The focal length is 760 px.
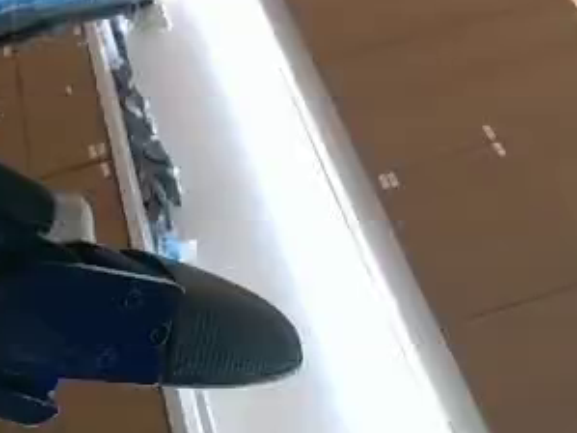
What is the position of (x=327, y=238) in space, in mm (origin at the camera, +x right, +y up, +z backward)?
(118, -68, -2501)

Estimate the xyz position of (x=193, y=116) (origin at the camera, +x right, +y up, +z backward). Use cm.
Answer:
(-36.7, 38.4, -288.8)

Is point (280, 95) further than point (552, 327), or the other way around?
point (280, 95)

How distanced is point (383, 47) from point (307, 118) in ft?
1.104

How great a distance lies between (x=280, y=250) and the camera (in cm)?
249.8

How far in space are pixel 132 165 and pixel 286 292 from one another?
637 mm

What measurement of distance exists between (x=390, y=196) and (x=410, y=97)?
36.4 cm

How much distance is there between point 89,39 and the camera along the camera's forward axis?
2.688 m

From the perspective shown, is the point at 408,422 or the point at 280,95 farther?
the point at 280,95

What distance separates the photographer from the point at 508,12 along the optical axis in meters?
2.500

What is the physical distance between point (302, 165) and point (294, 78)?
30.4cm

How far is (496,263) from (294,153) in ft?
2.988

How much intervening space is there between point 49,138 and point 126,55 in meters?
0.827

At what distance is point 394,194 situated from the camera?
2213 mm

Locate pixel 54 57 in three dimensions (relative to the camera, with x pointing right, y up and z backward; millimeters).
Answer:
(-846, 578, -2640)

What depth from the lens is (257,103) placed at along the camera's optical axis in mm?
2881

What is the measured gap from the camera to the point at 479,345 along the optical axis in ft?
6.370

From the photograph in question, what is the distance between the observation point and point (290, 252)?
2487 mm

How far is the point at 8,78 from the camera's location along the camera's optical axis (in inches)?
100.94

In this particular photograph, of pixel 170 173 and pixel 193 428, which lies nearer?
pixel 193 428

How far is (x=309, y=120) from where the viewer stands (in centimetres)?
252.6
